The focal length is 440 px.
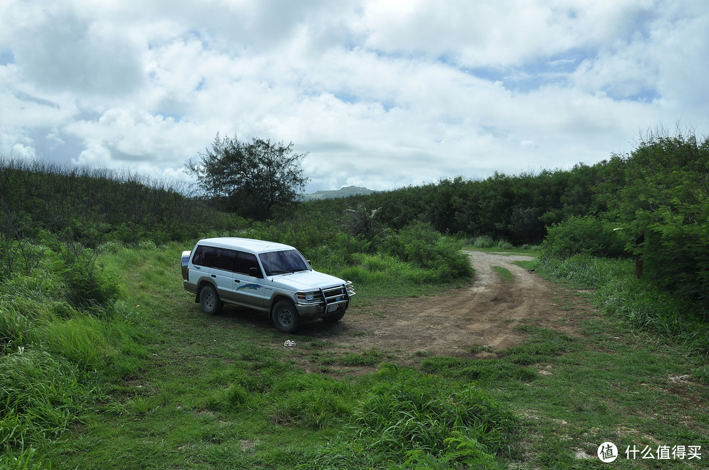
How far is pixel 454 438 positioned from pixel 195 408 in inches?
130

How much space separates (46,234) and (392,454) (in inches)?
466

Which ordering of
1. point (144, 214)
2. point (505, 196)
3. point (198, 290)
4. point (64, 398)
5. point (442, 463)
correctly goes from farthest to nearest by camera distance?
point (505, 196), point (144, 214), point (198, 290), point (64, 398), point (442, 463)

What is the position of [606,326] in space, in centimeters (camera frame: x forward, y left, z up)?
(1035, -594, -216)

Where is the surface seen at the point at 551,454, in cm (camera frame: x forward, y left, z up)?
(448, -201, -224)

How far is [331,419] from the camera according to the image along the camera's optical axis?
5.33m

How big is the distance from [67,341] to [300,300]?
13.8 feet

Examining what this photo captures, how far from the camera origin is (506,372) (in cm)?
721

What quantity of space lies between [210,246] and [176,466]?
7.15 meters

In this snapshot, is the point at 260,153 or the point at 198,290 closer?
the point at 198,290

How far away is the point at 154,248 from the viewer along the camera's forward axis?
63.2 feet

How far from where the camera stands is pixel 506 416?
16.3ft

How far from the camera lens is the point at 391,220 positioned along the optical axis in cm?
3503

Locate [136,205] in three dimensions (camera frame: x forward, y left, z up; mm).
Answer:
(22625, 11200, 1520)

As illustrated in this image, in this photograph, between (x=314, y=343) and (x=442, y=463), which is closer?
(x=442, y=463)

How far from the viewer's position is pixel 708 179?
32.6 feet

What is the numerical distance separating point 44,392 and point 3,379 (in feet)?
1.61

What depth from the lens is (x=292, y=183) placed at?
3641 centimetres

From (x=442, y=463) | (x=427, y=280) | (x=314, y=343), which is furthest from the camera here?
(x=427, y=280)

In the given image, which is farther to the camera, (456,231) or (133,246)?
(456,231)

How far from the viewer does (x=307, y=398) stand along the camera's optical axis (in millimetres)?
5613

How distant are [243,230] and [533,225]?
21002 millimetres

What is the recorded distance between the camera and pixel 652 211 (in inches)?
405
